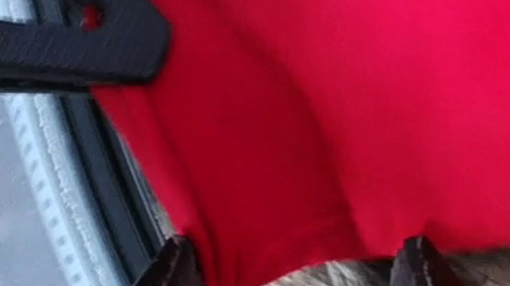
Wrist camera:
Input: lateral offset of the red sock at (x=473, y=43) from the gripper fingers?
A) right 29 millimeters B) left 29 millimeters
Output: A) right 29 millimeters
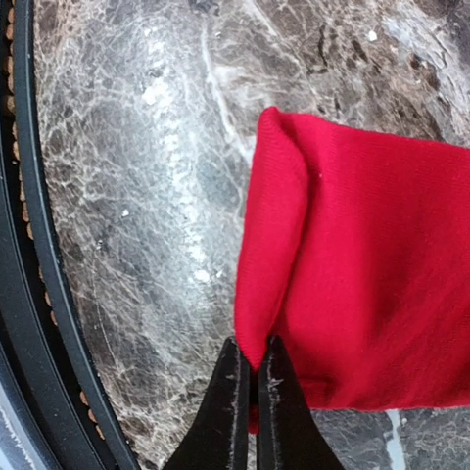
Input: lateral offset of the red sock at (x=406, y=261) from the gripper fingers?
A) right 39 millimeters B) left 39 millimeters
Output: A) right 39 millimeters
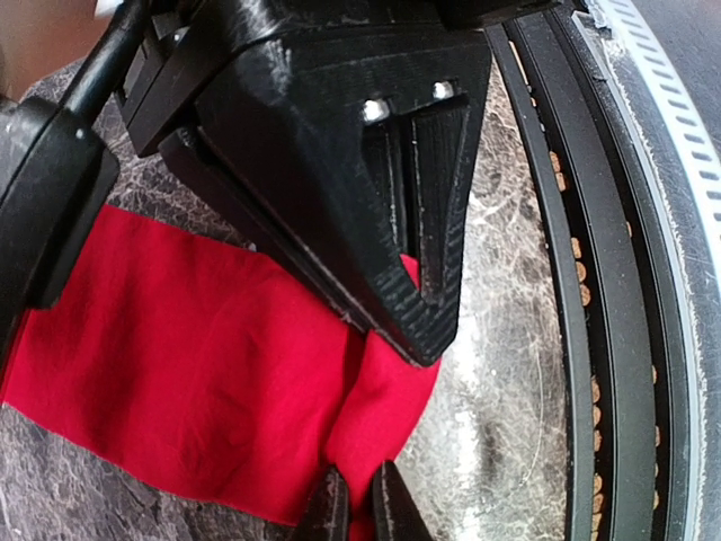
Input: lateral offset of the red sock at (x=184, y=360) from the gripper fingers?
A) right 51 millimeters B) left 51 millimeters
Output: B) left 51 millimeters
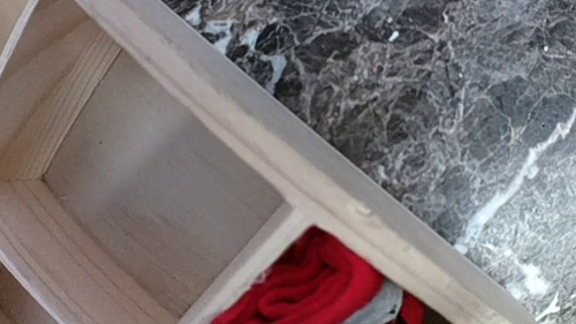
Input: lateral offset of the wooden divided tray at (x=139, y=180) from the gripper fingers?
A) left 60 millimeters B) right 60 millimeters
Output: A) left 60 millimeters
